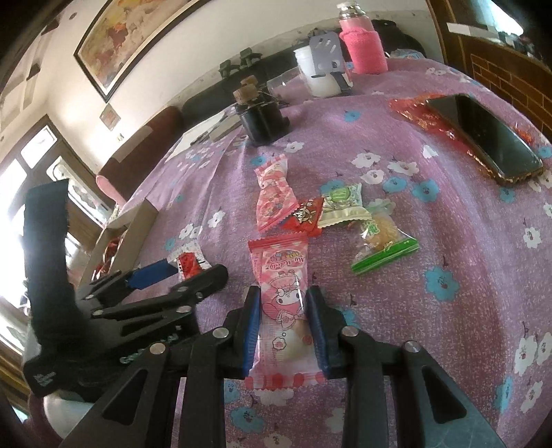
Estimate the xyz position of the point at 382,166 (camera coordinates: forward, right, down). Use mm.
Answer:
(165, 88, -62)

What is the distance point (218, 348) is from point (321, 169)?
179 mm

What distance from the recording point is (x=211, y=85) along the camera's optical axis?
4.544 ft

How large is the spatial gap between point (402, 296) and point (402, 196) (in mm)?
77

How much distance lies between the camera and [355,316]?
110 mm

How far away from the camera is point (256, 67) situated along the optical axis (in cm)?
111.5

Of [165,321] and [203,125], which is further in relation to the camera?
[203,125]

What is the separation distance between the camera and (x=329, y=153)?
0.208 m

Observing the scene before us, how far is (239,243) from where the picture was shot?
18.9 cm

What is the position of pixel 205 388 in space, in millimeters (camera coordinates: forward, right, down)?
(52, -24, 48)

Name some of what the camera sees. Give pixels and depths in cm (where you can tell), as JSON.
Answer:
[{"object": "clear green-edged cookie packet", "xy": [383, 241]}, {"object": "green-white packet", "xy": [342, 205], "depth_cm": 13.3}, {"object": "long pink cartoon snack packet", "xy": [285, 296], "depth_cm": 12.0}]

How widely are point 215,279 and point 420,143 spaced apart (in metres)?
0.212

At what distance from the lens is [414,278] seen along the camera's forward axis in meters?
0.105

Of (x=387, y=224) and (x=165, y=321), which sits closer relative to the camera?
(x=165, y=321)

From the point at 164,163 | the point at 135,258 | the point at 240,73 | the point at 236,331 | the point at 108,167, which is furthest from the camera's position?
the point at 240,73

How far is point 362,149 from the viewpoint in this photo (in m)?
0.189

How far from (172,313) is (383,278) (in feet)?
0.395

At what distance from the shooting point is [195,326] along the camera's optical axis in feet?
0.330
